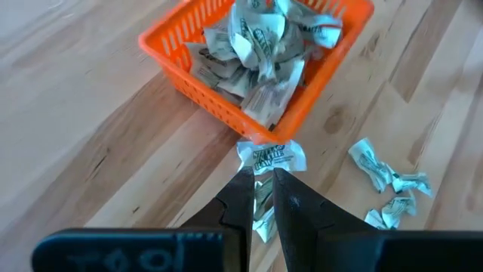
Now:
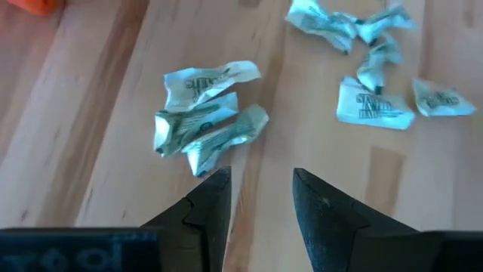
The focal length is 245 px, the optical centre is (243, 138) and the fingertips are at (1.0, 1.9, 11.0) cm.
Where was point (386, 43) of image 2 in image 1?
[409, 198]
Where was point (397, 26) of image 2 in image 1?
[419, 189]
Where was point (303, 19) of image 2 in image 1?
[360, 157]
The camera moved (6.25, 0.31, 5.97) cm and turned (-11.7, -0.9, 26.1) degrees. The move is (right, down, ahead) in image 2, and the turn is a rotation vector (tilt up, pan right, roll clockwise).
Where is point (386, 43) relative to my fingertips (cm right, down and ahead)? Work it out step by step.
Same point in image 1: (409, 198)
Lens distortion: small
Corrected for the turn = (409, 198) rotated by (11.7, 0.9, -26.1) degrees = (413, 69)
Shift in x = 413 - 386 = 27 px
Pixels from centre = 413 - 243 = 170 px
Depth = (focal length × move right - pixels from centre × move ahead) / shift = (245 × 6.25 - 170 × 5.97) / 27 = (1531.25 - 1014.9) / 27 = 516.35 / 27 = 19.1 cm
Right of the camera ≈ 11.3 cm
Down from the camera ≈ -7.5 cm
From the fingertips = (right, down, depth) - fingertips = (11.3, -7.5, 19.1) - (1.0, 1.9, 11.0) = (10.3, -9.4, 8.1) cm
Between the fingers? no
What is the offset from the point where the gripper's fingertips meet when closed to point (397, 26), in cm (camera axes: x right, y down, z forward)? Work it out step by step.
Same point in image 1: (419, 189)
Lens distortion: small
Corrected for the turn = (419, 189) rotated by (11.7, 0.9, -26.1) degrees = (420, 55)
Shift in y = 55 - 26 = 29 px
Pixels from centre = 55 - 138 = -83 px
Depth = (focal length × move down - pixels from centre × move ahead) / shift = (245 × 0.31 - (-83) × 5.97) / 29 = (75.95 - (-495.51)) / 29 = 571.46 / 29 = 19.7 cm
Right of the camera ≈ 12.6 cm
Down from the camera ≈ -9.1 cm
From the fingertips = (right, down, depth) - fingertips = (12.6, -9.1, 19.7) - (1.0, 1.9, 11.0) = (11.6, -11.0, 8.7) cm
Between the fingers? no
